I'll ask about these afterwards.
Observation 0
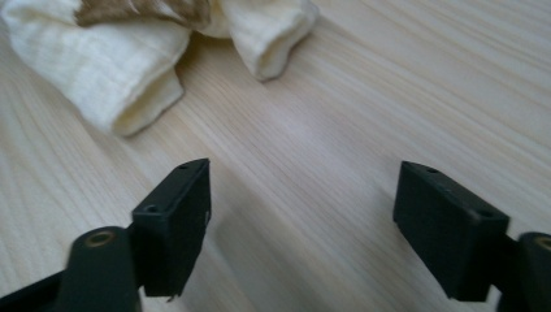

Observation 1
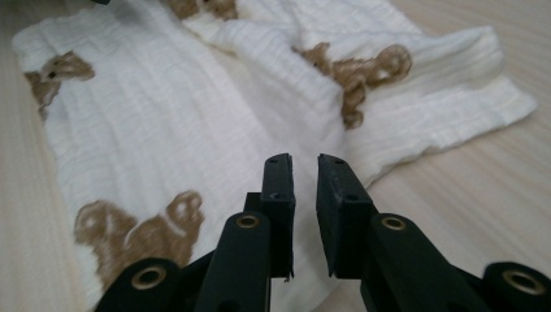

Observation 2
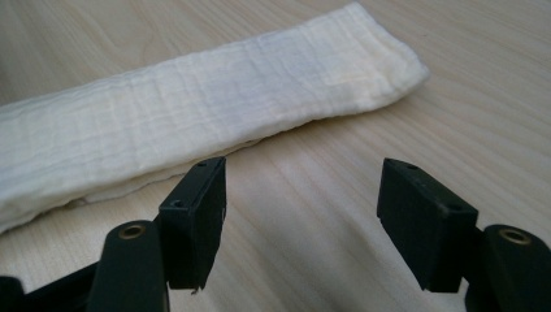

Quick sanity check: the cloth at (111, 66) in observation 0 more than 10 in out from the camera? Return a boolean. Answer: false
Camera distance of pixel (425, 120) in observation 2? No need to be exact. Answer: 6 in
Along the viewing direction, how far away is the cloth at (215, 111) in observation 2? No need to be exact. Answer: 6 in
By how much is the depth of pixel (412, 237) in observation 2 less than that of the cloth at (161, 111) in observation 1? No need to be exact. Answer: 4 in
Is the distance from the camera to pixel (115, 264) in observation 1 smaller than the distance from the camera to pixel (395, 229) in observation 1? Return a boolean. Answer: false
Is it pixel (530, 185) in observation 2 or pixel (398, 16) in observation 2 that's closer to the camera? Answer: pixel (530, 185) in observation 2
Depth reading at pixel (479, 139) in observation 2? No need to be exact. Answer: 6 in
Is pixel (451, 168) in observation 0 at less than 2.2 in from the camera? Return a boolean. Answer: false
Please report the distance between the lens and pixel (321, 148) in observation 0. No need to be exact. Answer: 5 in
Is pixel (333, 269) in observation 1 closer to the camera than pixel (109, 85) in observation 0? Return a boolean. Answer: true
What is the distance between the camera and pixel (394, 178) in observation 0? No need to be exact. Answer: 4 in
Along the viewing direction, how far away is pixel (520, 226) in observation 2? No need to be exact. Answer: 5 in
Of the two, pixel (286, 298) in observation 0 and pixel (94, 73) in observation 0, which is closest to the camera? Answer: pixel (286, 298) in observation 0
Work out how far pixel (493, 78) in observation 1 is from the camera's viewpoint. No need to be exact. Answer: 7 in
